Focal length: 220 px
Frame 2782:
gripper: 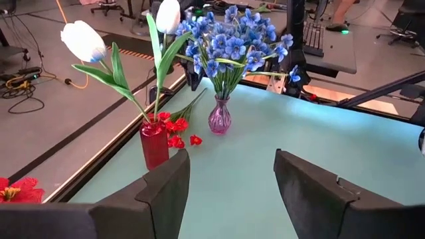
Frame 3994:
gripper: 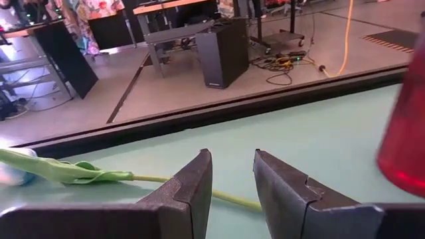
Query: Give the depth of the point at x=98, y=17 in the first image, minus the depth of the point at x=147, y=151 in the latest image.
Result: 386.8 cm
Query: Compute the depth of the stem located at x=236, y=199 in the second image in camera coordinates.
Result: 14.5 cm
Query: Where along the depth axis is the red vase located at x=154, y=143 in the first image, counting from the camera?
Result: 42.1 cm
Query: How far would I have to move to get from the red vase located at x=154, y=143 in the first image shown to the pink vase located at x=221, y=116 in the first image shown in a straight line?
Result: 19.3 cm
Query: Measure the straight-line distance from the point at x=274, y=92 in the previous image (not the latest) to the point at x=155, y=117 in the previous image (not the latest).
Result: 45.9 cm
